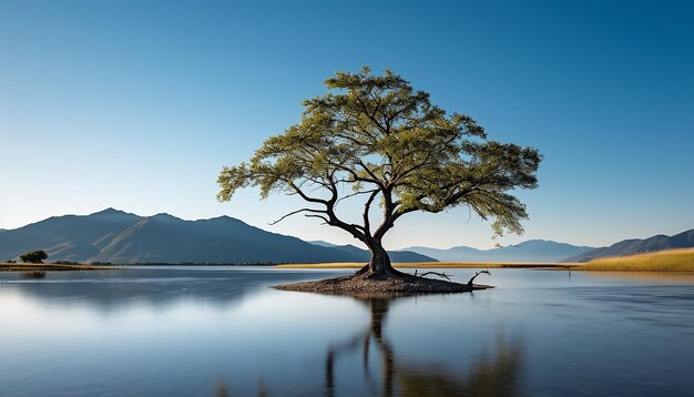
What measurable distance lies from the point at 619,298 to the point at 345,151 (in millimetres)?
27689

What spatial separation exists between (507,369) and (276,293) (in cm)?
4047

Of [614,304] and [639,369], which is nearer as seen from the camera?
[639,369]

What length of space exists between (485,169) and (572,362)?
123ft

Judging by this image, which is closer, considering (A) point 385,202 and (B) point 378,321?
(B) point 378,321

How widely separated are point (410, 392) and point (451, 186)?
44.3m

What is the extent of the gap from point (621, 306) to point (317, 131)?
101 feet

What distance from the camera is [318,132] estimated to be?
53969 millimetres

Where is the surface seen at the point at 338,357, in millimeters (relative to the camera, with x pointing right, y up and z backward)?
(-265, -5078, -17375)

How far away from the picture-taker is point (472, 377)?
555 inches

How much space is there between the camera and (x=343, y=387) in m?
13.0

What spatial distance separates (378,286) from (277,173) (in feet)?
49.6

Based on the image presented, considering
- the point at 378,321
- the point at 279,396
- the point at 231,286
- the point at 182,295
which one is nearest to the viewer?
the point at 279,396

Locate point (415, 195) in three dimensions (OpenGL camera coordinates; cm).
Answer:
(663, 27, -5291)

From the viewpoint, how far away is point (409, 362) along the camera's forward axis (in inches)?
645

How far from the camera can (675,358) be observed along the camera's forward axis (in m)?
17.0

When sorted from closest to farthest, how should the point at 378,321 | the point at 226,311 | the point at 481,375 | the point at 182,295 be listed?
the point at 481,375
the point at 378,321
the point at 226,311
the point at 182,295

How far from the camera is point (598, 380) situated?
539 inches

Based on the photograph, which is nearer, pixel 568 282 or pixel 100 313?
pixel 100 313

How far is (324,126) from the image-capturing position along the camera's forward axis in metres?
54.3

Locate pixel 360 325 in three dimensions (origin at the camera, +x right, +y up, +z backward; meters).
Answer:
(0.67, -6.14, -26.31)

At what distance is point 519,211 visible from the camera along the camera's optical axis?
5794cm

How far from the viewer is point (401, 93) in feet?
180
